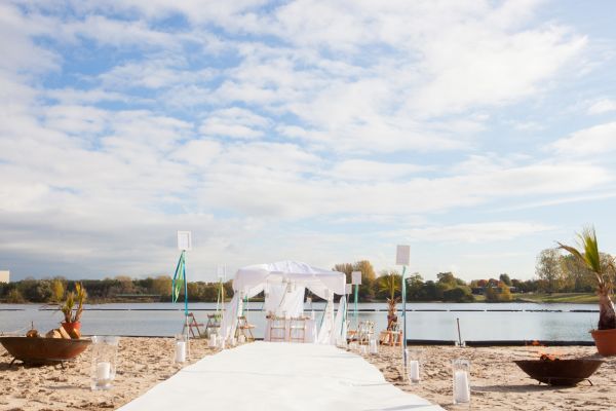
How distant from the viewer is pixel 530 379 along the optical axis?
26.6 feet

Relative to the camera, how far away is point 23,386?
648cm

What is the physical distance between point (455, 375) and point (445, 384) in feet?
6.04

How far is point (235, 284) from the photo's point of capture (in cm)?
1430

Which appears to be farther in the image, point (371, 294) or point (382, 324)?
point (371, 294)

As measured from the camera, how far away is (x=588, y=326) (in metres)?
31.0

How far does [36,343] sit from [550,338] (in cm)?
1815

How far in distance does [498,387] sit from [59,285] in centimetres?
890

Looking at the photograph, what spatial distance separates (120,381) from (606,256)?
34.2ft

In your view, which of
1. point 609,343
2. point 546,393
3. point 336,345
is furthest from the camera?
point 336,345

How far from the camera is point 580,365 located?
7055 millimetres

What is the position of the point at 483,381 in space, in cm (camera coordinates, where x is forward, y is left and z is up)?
(788, -222, -224)

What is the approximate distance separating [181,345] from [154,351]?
2.86 metres

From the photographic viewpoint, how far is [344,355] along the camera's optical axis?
10789 mm

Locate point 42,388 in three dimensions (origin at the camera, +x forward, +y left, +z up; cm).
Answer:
(634, 271, -187)

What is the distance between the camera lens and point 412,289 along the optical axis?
59.4m

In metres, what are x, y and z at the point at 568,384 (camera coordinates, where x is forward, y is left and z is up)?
(7.26, -3.05, -2.10)

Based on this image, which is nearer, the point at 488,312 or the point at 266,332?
the point at 266,332

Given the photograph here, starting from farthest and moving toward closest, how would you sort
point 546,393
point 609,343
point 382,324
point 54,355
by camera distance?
point 382,324 > point 609,343 > point 54,355 > point 546,393

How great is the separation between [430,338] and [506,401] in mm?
14948

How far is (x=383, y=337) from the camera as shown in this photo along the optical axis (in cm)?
1691

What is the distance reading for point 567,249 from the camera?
39.3 feet

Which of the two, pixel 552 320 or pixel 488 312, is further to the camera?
pixel 488 312
